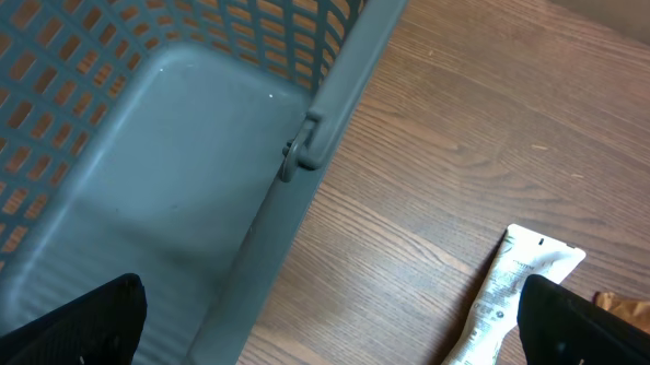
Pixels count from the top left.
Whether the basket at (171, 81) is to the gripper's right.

no

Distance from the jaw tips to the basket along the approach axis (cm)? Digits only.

35.0

